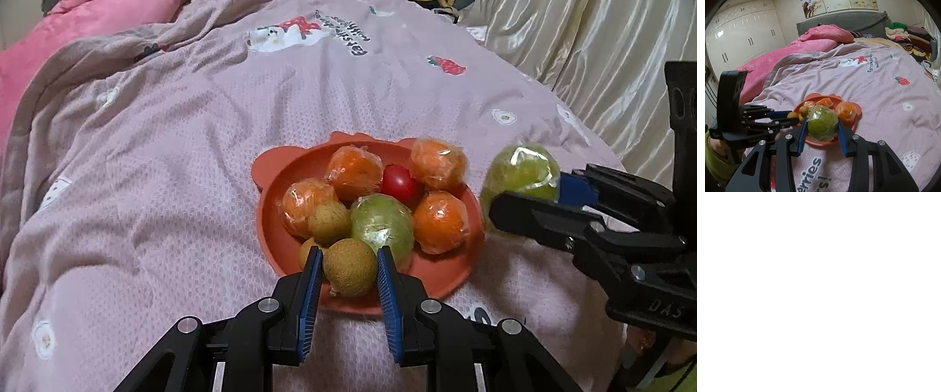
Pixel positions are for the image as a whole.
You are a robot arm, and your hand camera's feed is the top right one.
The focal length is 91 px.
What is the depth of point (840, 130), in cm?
9.5
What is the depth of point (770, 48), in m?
1.969
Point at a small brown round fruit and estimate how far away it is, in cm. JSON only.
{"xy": [792, 114], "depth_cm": 17.2}
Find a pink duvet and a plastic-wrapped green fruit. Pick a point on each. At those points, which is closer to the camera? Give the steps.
Pink duvet: at (786, 52), depth ≈ 47.4 cm
Plastic-wrapped green fruit: at (822, 125), depth ≈ 9.7 cm
Depths: 9.7 < 47.4
Closer to the camera: plastic-wrapped green fruit
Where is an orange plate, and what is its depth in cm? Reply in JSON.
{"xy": [858, 110], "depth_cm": 19.1}
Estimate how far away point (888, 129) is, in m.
0.139
